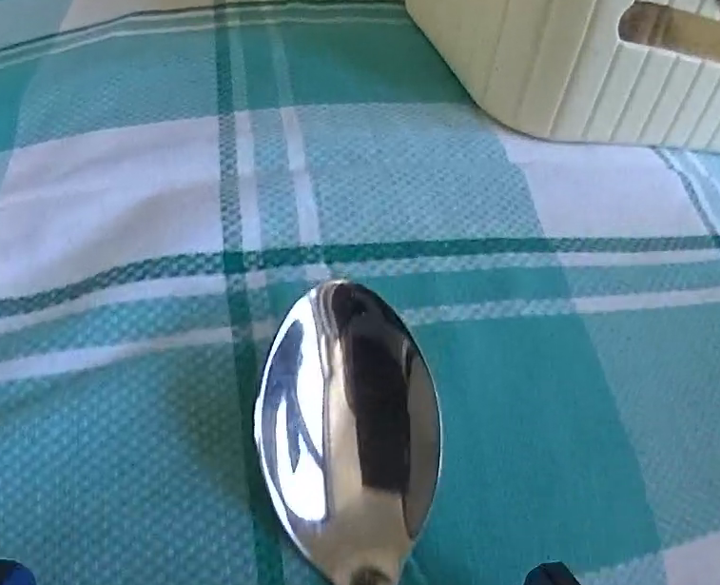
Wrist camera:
Looking at pixel (396, 400) and pixel (43, 169), the one further back is pixel (43, 169).
Looking at pixel (540, 527) and pixel (702, 166), the one further back is pixel (702, 166).
Looking at pixel (55, 461) and pixel (586, 381), the one further back is pixel (586, 381).
The camera sees pixel (370, 450) at a depth of 0.117 m.
